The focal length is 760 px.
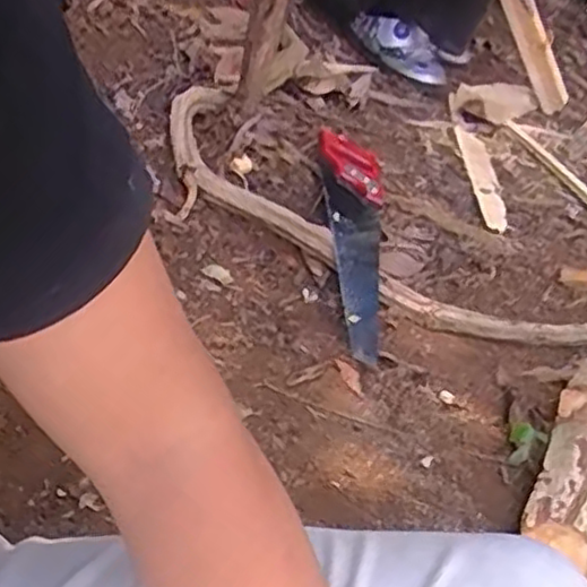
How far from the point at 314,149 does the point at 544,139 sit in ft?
1.86

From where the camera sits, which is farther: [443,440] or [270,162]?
[270,162]

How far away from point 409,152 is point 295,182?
30.9 cm

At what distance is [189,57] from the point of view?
1.18 m

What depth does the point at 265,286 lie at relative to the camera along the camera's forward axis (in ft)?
2.95

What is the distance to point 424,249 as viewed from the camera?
39.58 inches

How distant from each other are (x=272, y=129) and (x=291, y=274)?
324 millimetres

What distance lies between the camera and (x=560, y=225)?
1.16 meters

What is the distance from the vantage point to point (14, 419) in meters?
0.64

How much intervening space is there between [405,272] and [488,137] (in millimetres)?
584

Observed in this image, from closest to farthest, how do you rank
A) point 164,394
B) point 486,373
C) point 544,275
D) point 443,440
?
1. point 164,394
2. point 443,440
3. point 486,373
4. point 544,275

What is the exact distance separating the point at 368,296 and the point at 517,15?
1015 millimetres

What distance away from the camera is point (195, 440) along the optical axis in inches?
11.41

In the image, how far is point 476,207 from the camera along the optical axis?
114.8 cm

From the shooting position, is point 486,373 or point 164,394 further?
point 486,373

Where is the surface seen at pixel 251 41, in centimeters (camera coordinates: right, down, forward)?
(-5.7, -33.6, 108.1)

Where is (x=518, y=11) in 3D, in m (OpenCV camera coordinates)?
(0.462, -0.568, 1.653)

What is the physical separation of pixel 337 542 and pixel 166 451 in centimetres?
14.1

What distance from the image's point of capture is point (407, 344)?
0.87 meters

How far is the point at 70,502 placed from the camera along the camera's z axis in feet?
1.91

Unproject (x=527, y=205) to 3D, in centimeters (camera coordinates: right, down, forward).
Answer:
(36.3, -13.1, 120.8)

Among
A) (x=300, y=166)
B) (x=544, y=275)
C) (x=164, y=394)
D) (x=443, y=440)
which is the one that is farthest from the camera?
(x=300, y=166)

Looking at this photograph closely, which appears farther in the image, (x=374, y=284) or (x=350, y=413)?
(x=374, y=284)
